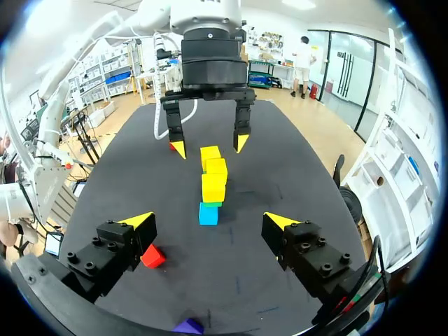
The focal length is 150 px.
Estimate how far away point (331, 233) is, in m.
0.204
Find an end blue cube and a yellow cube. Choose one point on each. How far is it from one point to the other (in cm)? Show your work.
End blue cube: at (207, 213), depth ≈ 22.9 cm
Yellow cube: at (211, 152), depth ≈ 24.5 cm
Offset in the image plane ≈ 10.0 cm
Depth offset = 24.5 − 22.9 = 1.6 cm
Total distance = √(offset in the image plane² + depth offset²) = √(10.0² + 1.6²) = 10.1 cm
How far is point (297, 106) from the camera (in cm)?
266.9
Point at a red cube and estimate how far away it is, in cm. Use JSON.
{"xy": [152, 258], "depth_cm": 16.7}
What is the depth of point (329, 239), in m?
0.197
